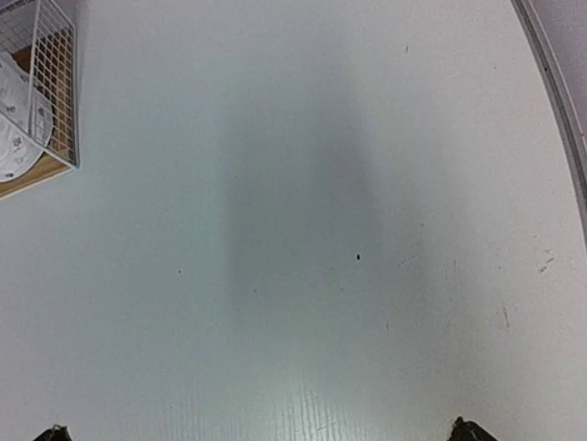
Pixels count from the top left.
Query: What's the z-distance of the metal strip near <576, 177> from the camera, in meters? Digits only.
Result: 0.349
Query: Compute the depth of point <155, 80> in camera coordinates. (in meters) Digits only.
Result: 0.405
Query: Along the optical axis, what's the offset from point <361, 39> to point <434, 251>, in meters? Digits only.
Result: -0.056
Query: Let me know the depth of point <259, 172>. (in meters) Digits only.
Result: 0.370
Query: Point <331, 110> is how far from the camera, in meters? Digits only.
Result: 0.379
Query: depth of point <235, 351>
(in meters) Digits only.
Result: 0.334
